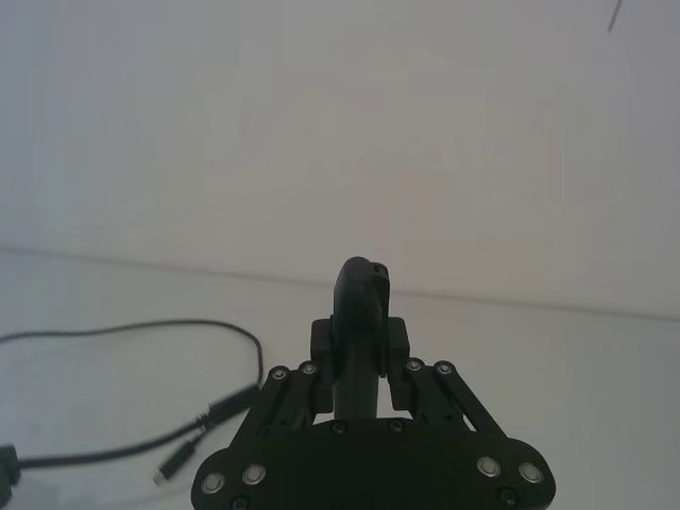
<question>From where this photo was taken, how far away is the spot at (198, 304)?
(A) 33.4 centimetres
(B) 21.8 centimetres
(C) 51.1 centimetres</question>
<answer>C</answer>
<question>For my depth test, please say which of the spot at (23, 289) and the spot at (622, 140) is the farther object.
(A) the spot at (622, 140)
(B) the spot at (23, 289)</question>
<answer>B</answer>
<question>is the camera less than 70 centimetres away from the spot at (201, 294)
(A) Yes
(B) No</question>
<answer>A</answer>
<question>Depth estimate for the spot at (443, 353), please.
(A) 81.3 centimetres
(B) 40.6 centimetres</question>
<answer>B</answer>
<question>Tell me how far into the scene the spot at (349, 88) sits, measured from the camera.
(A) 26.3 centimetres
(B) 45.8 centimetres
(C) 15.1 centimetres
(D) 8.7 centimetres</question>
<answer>B</answer>
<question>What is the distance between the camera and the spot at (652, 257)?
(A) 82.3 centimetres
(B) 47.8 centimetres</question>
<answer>B</answer>
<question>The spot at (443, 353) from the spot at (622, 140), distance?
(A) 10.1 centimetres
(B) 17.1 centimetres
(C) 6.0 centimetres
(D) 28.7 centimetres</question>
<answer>D</answer>
